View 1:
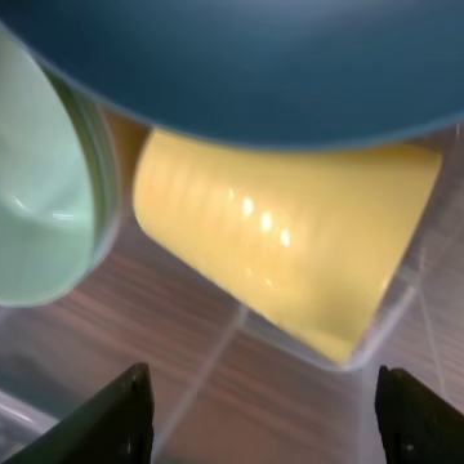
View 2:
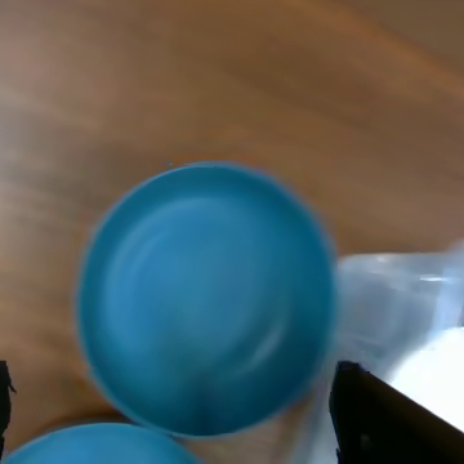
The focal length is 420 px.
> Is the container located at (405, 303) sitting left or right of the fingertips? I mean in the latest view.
right
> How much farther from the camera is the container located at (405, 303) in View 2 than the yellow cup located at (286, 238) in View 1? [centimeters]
27.6
